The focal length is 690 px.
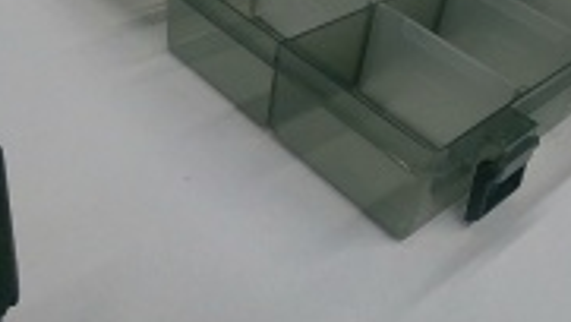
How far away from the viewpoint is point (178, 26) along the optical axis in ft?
0.874

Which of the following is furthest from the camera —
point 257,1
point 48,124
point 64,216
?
point 257,1

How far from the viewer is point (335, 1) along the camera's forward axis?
25.7 centimetres

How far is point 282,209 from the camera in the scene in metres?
0.224

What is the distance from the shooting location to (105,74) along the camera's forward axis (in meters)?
0.262

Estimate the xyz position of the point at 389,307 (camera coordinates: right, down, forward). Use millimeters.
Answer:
(30, 43, 202)

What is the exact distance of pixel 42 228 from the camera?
207 millimetres

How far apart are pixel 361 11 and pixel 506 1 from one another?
0.207 feet

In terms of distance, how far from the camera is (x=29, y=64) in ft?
0.854

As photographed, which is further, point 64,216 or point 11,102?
point 11,102

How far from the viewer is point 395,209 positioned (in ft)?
0.707

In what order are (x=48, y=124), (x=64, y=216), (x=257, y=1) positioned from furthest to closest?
(x=257, y=1) → (x=48, y=124) → (x=64, y=216)

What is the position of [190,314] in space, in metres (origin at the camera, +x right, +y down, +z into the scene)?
(-0.026, 0.042, 0.193)

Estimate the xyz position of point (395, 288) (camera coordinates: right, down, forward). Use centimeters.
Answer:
(3.3, 3.8, 20.7)

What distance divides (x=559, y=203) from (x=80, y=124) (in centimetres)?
17.1

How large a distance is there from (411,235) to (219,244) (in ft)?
0.204

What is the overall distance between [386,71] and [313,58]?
0.044 m

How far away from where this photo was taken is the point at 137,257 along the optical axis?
0.204 metres

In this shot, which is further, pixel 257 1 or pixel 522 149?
pixel 257 1

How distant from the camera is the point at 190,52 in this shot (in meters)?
0.267

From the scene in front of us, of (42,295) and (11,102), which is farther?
(11,102)

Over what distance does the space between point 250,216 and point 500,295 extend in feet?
0.264

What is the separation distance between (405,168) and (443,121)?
0.056 m
